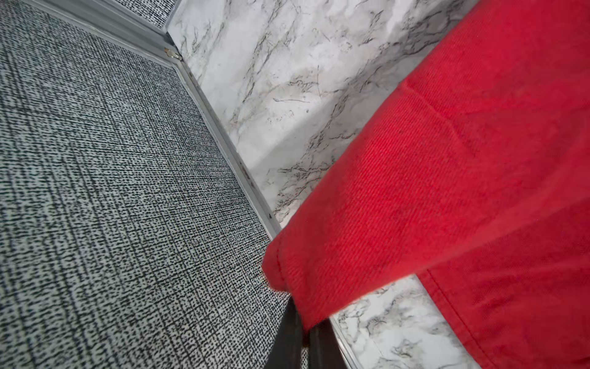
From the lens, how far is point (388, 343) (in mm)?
224

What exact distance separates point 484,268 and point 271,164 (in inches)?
9.58

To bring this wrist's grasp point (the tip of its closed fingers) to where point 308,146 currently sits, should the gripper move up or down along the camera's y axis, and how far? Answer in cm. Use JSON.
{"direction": "up", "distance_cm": 9.8}

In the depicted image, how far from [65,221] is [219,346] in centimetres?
17.3

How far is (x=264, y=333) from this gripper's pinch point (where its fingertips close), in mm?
197

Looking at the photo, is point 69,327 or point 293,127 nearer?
point 69,327

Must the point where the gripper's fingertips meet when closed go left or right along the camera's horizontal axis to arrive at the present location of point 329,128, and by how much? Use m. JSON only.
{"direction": "right", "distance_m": 0.033}

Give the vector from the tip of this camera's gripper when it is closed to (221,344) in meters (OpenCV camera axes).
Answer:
(-0.081, 0.098, 0.114)

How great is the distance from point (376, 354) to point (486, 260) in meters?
0.148

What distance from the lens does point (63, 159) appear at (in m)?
0.198

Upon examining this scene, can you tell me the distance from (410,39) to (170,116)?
0.350 metres

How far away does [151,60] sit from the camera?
0.381 meters

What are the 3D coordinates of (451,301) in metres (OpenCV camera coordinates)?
(0.143, 0.101, 0.196)

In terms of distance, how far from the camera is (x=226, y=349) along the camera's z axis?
21.0 centimetres

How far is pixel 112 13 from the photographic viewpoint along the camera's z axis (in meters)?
0.327

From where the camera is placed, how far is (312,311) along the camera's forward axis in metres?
0.079

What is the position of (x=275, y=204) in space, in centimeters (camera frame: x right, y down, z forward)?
(-3.4, 2.1, 27.6)

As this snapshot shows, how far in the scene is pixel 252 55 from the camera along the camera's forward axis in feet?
0.928

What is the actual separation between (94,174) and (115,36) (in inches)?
10.80

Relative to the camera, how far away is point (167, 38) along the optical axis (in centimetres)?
38.6

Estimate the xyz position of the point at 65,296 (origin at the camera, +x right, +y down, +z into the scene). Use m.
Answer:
(-0.174, 0.075, 0.152)

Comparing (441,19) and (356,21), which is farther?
(356,21)

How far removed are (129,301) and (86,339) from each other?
3.2 cm

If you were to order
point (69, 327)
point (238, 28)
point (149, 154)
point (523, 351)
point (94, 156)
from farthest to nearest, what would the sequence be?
point (238, 28) > point (149, 154) > point (94, 156) > point (523, 351) > point (69, 327)

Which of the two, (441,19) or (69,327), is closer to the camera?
(69,327)

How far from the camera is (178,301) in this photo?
0.667 ft

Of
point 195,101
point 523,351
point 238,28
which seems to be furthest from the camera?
point 195,101
